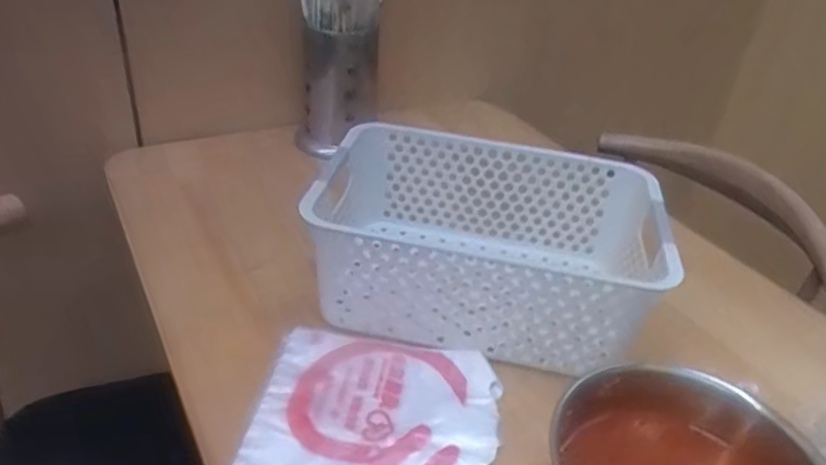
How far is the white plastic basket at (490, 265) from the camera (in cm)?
58.8
